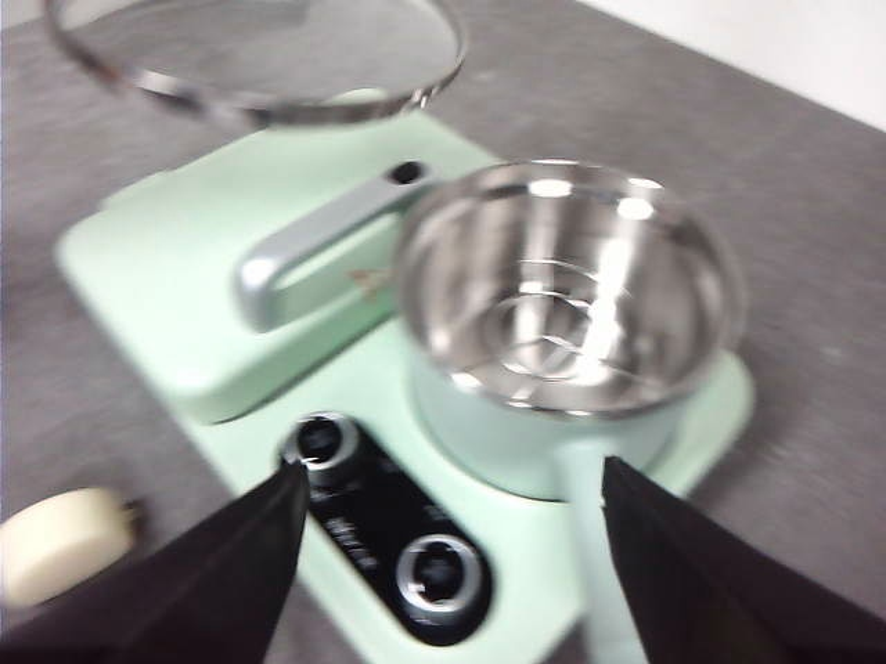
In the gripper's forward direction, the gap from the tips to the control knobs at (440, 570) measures 10.8 centimetres.
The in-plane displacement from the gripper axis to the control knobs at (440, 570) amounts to 0.6 centimetres left and 12.0 centimetres down.
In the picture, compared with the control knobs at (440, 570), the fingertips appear higher.
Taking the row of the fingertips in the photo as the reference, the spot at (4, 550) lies below it.
